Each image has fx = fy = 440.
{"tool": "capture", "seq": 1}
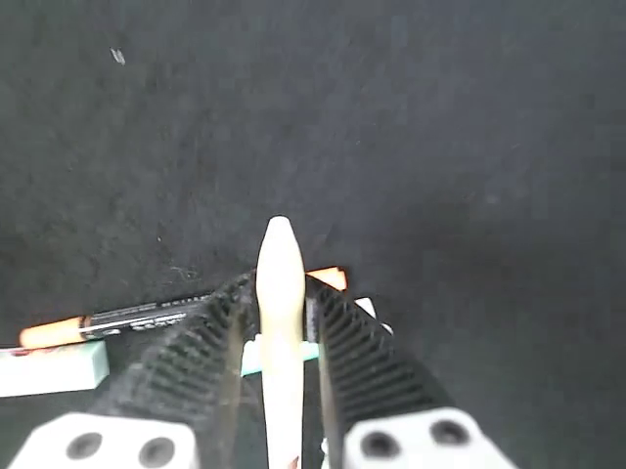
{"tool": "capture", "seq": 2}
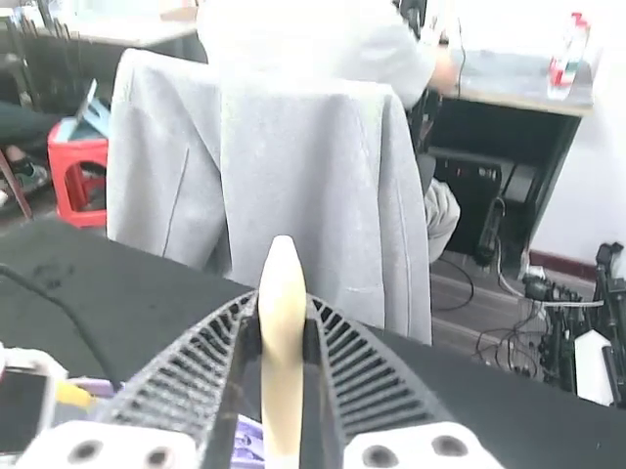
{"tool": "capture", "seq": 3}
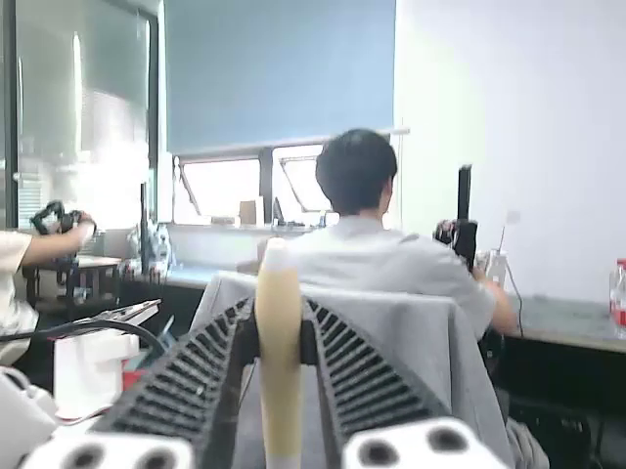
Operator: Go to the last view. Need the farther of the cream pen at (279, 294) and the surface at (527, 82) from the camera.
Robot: surface at (527, 82)
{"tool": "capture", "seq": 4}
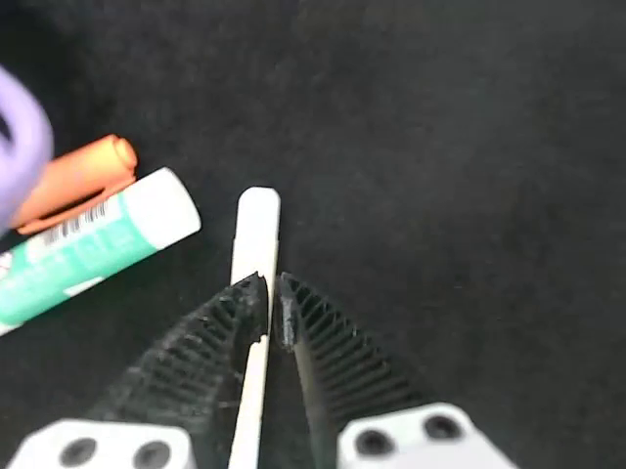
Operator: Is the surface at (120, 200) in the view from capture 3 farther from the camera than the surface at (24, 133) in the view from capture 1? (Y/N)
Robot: Y
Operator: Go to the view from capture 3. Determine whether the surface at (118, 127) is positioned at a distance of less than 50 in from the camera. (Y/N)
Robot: N
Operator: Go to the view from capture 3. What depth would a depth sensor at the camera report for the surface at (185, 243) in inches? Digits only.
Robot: 103.4
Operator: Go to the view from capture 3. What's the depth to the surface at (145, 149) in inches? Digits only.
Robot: 112.0
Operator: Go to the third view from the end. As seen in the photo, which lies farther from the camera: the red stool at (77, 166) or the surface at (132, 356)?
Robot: red stool at (77, 166)
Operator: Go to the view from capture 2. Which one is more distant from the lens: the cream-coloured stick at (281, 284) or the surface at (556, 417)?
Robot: surface at (556, 417)
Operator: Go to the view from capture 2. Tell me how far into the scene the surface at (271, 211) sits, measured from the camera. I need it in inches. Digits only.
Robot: 28.9
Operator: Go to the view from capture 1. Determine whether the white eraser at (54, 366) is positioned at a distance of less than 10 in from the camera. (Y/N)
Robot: Y
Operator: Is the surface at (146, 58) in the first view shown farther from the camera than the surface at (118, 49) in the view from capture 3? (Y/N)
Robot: N
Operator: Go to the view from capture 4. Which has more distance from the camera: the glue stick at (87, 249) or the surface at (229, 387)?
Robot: glue stick at (87, 249)
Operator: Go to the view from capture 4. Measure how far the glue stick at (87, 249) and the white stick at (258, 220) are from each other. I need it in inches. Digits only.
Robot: 2.0
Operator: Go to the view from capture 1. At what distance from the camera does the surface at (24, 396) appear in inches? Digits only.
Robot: 7.8
